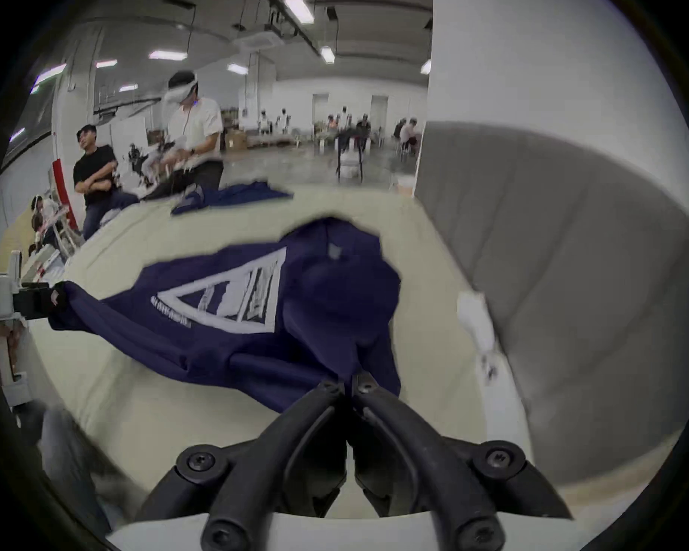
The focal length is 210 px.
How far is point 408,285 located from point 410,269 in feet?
0.189

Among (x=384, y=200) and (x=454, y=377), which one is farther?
(x=384, y=200)

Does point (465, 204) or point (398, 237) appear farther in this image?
point (398, 237)

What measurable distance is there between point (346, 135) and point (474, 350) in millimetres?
2956

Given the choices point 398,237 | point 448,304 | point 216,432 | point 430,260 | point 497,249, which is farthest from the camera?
point 398,237

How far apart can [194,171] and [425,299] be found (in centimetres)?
153.7

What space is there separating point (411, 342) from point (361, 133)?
2.995 metres

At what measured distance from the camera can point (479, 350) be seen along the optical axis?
30.8 cm

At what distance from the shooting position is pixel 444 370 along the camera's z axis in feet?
0.942

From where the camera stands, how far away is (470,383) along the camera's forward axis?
26.5 centimetres

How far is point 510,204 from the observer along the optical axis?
292 millimetres

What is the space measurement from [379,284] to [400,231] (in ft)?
0.985

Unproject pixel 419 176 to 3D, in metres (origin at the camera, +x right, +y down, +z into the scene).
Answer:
(0.318, -0.424, 0.813)

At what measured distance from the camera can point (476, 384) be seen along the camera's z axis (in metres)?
0.262

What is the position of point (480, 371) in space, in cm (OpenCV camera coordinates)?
(22.0, 15.6, 27.6)

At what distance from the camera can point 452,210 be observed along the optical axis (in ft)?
1.742

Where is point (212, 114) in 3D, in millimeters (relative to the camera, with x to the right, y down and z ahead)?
(-859, -1047, 941)

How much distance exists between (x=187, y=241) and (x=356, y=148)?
2853mm

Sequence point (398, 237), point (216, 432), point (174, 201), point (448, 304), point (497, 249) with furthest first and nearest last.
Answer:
point (174, 201) → point (398, 237) → point (448, 304) → point (497, 249) → point (216, 432)

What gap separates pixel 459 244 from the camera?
0.494 metres

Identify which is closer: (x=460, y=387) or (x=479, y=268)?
(x=460, y=387)

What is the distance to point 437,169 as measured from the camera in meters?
0.619

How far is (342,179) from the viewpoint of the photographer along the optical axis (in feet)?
9.488
